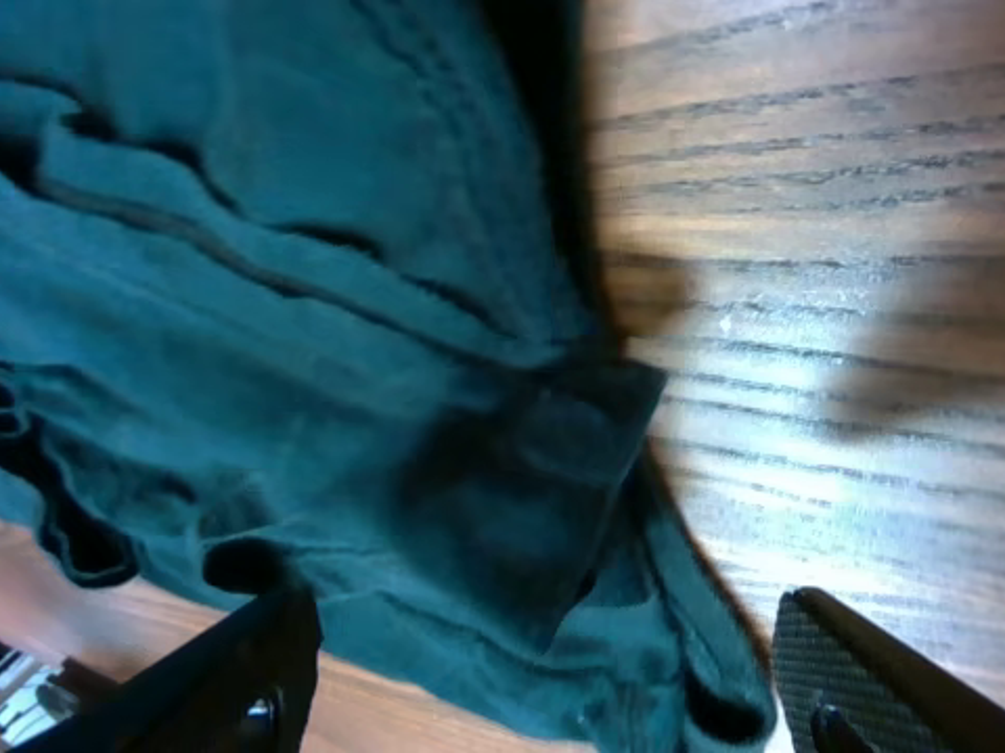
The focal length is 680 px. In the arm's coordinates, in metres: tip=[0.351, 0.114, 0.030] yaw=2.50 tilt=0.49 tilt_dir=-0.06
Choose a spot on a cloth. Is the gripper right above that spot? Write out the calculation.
Cloth: at (254, 369)
Spot straight below the gripper: (564, 579)
Gap right in the image ~ -0.071 m
Gap up in the image ~ 0.005 m
Image right, in the arm's axes = (cos(yaw), sin(yaw)) = (cos(2.50), sin(2.50)) = (-0.801, 0.598)
Image up, in the arm's axes = (-sin(yaw), cos(yaw)) = (-0.598, -0.801)
Move = gap right * image right + gap up * image up = -0.071 * (-0.801, 0.598) + 0.005 * (-0.598, -0.801) = (0.054, -0.046) m
Goal = tip + move = (0.351, 0.114) + (0.054, -0.046) = (0.405, 0.068) m
Length of the move = sqrt(0.054**2 + (-0.046)**2) = 0.071 m
Lined up (within 0.02 m)? 0.071 >= 0.02, so no
